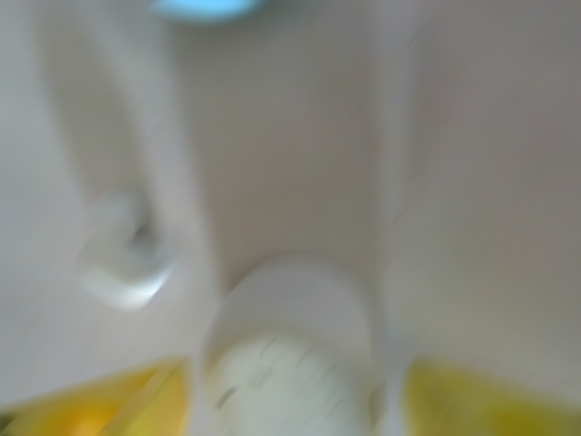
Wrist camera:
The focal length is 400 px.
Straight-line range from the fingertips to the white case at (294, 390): 1.6cm.
